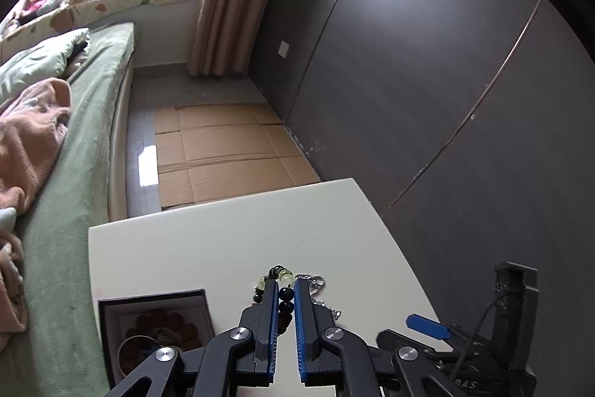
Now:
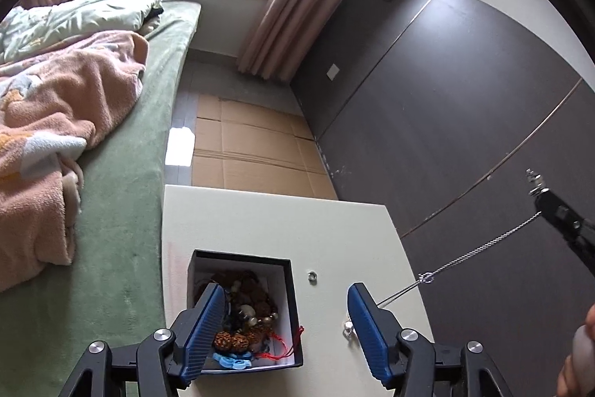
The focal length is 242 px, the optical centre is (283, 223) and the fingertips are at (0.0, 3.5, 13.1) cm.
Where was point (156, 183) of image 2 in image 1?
[83, 228]
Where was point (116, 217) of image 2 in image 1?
[53, 275]
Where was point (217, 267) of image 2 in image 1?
[137, 309]
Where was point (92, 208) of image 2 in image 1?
[33, 271]
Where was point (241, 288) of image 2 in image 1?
[169, 326]
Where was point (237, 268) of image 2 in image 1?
[157, 306]
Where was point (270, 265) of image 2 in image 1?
[188, 298]
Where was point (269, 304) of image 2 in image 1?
[199, 339]
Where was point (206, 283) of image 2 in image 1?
[131, 327]
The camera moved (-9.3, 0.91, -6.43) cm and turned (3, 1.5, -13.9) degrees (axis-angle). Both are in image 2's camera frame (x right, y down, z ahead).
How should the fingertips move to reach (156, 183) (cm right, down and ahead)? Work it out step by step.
Same point in image 1: (83, 228)
Lens distortion: too large to triangulate
Depth by eye: about 29.6 cm
Right of the camera: about -17.5 cm
Down from the camera: about -5.5 cm
From the fingertips = (right, down, depth) - fingertips = (-17.5, -5.5, 29.6) - (0.0, 3.5, 13.1) = (-17.5, -9.0, 16.5) cm
Would the fingertips close on that exact spot? no
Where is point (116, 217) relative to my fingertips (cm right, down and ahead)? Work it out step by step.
Same point in image 1: (53, 275)
Lens distortion: too large to triangulate
Depth by eye: about 24.3 cm
Right of the camera: about -20.3 cm
Down from the camera: about -0.8 cm
From the fingertips = (right, down, depth) - fingertips = (-20.3, -0.8, 24.3) - (0.0, 3.5, 13.1) = (-20.3, -4.3, 11.2) cm
Would the fingertips close on that exact spot? no
